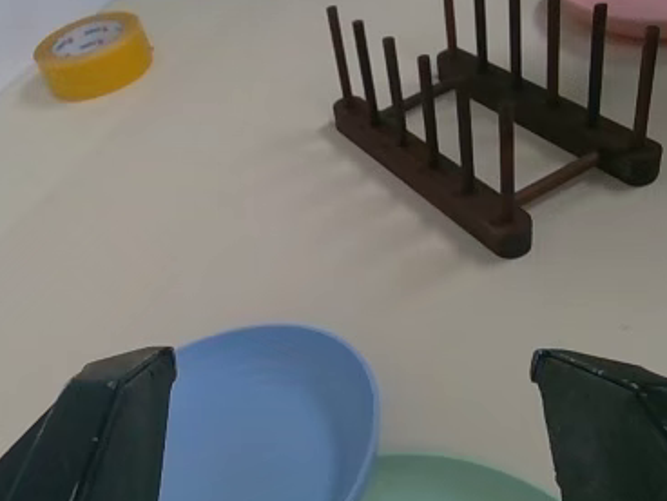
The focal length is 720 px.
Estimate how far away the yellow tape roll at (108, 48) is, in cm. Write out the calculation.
Real span ≈ 10.1 cm
Opposite edges: (48, 79), (144, 31)
Apparent span = √((144 − 48)² + (79 − 31)²) = 107 px
Depth = focal length × real span ÷ apparent span = 720 × 10.1 ÷ 107 = 68.0 cm
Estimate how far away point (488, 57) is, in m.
0.55
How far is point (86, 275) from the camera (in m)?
0.47
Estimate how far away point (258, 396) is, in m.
0.35
